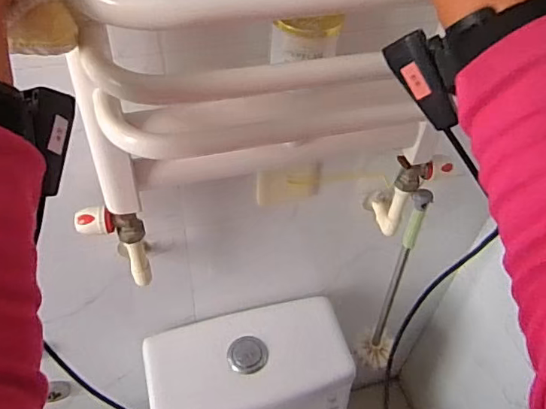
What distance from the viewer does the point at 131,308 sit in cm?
102.2

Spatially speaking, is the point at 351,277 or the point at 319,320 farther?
the point at 351,277

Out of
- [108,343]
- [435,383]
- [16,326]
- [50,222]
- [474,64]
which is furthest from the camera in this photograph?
[435,383]

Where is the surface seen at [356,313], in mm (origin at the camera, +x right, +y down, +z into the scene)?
(172, 225, 1066)

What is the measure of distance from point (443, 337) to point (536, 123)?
1.15m

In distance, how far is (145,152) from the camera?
48.1 cm

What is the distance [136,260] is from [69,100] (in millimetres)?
398

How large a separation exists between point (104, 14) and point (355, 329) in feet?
2.85

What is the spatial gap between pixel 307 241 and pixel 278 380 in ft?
0.90

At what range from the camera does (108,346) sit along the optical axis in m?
1.01

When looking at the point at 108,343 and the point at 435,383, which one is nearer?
the point at 108,343

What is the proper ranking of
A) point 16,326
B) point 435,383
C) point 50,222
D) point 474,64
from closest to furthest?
point 16,326
point 474,64
point 50,222
point 435,383

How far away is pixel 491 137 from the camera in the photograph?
1.019 ft

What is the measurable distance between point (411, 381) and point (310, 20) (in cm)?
126.4

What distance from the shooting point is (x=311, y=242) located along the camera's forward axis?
1.04 meters

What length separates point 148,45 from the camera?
542 mm

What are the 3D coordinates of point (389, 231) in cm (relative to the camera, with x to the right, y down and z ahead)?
(18.7, 4.4, 83.0)

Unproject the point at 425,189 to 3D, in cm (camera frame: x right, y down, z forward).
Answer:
(22.6, -2.2, 76.4)

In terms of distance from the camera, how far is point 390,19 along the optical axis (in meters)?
0.61

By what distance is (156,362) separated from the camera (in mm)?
917

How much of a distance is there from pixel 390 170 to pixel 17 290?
589 mm

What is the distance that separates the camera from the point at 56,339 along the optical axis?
94.2cm
